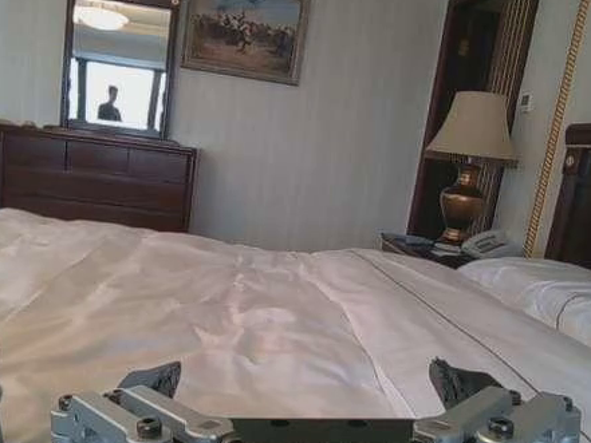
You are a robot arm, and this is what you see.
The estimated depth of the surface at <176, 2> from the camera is 11 ft.
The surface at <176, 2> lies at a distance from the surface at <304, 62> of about 3 ft.
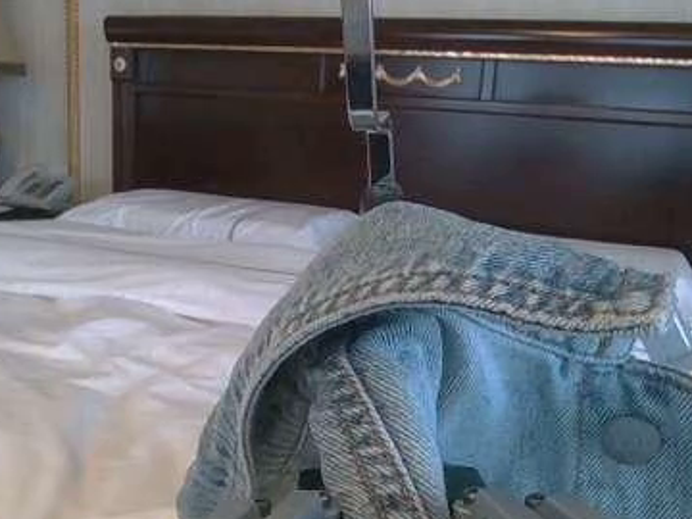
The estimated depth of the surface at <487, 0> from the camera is 7 ft.
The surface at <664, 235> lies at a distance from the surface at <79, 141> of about 6 ft.
